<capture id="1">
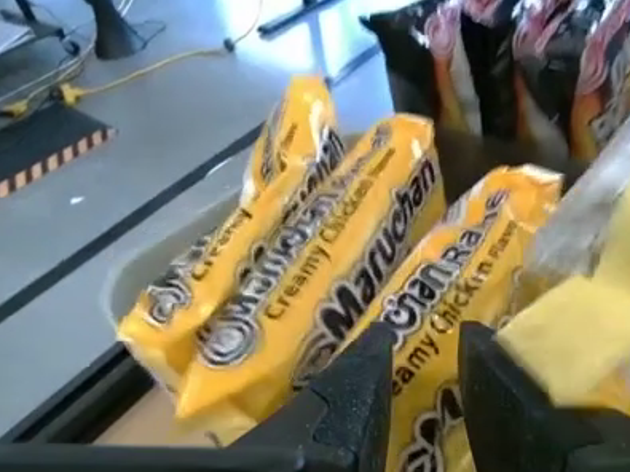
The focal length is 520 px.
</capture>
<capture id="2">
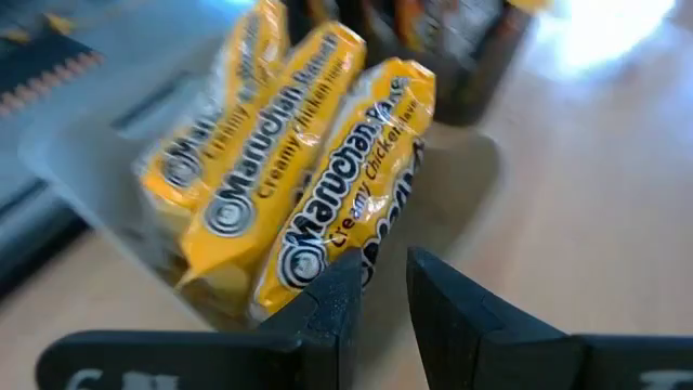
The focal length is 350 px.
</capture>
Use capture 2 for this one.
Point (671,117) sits 11.3 inches from the camera.
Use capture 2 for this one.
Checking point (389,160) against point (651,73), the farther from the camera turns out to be point (651,73).
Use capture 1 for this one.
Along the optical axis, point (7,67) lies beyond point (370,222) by 100.9 inches.
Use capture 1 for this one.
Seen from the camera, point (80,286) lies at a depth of 62.9 inches.
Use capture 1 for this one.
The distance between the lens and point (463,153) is 11.2 inches.
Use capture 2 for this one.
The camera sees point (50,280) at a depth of 8.1 inches.
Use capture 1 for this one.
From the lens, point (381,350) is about 3.5 inches away.
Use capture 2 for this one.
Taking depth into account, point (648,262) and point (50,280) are 14.2 inches apart.
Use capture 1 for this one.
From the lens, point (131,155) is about 81.5 inches away.
